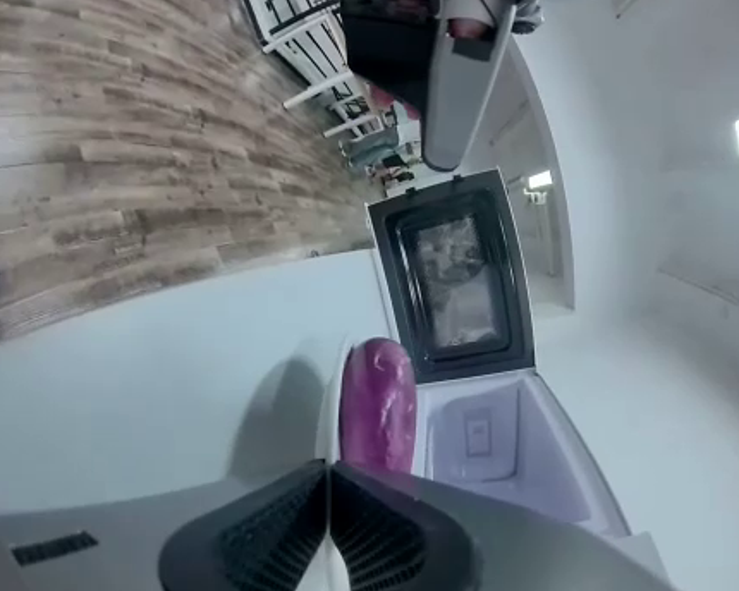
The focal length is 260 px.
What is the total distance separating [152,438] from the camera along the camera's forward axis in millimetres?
63

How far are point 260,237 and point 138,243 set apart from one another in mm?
779

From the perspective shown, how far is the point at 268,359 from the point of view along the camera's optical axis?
0.468ft

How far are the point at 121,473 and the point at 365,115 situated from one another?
3976 millimetres

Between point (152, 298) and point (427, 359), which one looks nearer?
point (152, 298)

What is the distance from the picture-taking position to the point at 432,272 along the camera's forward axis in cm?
47.9

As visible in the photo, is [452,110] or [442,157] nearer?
[452,110]

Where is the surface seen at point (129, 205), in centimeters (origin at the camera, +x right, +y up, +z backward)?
(-82.6, 35.8, -68.7)

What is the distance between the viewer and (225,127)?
1.34 metres

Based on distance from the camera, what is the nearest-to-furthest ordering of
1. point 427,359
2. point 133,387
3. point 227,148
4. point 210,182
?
1. point 133,387
2. point 427,359
3. point 210,182
4. point 227,148

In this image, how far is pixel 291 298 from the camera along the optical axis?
186 millimetres

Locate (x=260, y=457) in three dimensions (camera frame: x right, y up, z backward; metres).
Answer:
(-0.057, -0.086, -0.113)

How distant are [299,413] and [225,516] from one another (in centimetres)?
11.1

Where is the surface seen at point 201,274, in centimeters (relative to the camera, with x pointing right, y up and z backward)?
(-69.6, 11.0, -96.3)

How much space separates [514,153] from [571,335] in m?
3.56

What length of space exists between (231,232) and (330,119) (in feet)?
12.69

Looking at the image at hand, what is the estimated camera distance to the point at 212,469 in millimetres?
85

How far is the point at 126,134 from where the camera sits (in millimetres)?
686

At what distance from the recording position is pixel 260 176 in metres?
1.60

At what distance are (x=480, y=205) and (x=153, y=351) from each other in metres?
0.49

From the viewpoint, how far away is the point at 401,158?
187.87 inches

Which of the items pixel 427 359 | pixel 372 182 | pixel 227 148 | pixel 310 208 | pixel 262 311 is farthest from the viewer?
pixel 372 182

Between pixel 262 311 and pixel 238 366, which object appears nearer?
pixel 238 366
